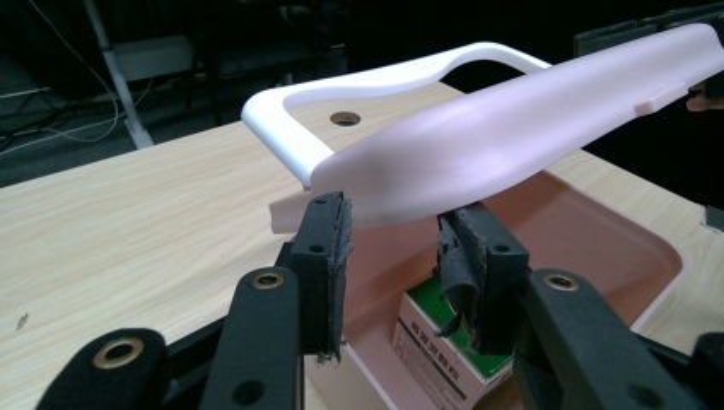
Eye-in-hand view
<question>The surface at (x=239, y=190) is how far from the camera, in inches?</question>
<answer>17.8 in</answer>
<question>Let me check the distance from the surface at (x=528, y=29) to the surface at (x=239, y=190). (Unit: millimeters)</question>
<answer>799 mm</answer>
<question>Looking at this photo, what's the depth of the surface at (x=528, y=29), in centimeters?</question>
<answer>87.7 cm</answer>
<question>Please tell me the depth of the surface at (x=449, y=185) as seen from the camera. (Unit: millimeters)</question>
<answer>96 mm</answer>
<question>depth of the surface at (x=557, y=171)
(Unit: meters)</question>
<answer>0.515 m</answer>
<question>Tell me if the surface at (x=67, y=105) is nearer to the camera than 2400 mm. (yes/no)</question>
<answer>Yes</answer>
